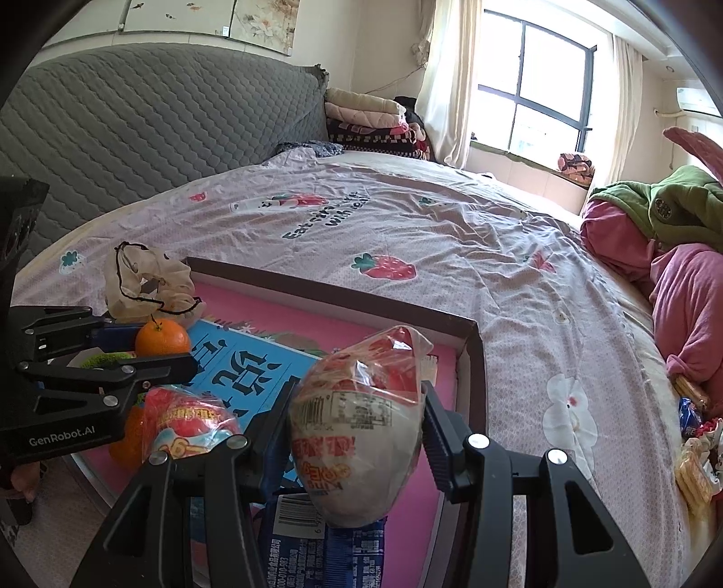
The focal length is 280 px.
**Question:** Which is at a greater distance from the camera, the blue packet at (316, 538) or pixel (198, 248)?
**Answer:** Pixel (198, 248).

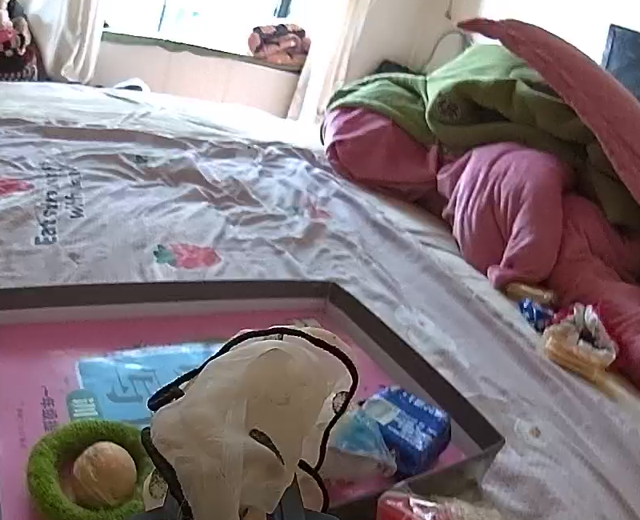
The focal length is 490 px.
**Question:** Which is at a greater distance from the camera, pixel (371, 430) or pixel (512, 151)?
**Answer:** Pixel (512, 151).

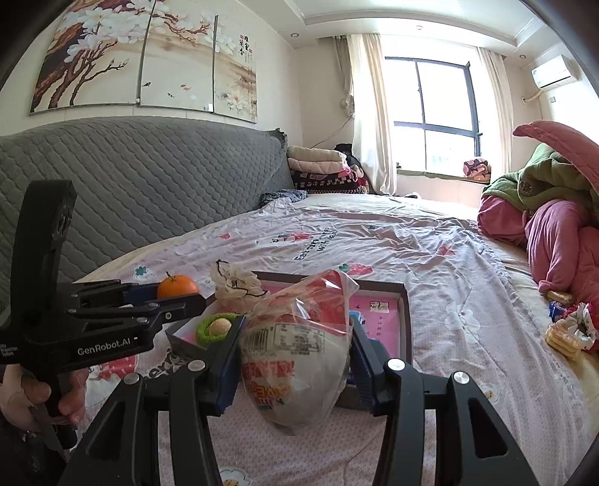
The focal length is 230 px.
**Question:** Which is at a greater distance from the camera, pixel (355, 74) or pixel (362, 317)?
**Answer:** Pixel (355, 74).

